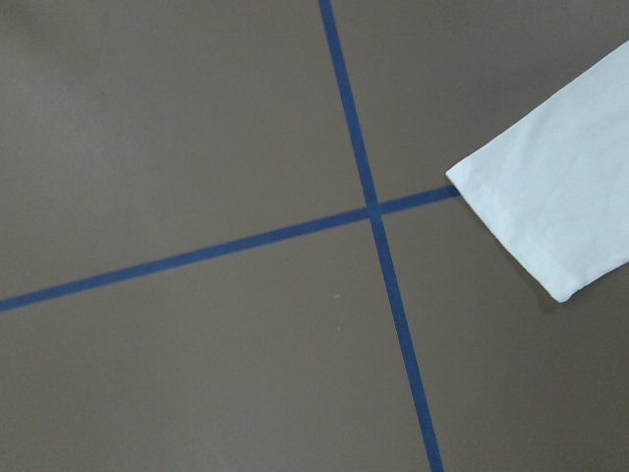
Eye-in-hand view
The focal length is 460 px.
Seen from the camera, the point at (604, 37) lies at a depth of 355 millimeters.
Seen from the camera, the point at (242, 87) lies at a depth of 390 millimeters.
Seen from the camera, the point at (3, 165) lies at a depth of 415 millimeters.
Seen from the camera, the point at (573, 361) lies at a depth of 345 millimeters.
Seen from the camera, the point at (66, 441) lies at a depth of 394 millimeters.
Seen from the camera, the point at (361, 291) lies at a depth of 368 millimeters.
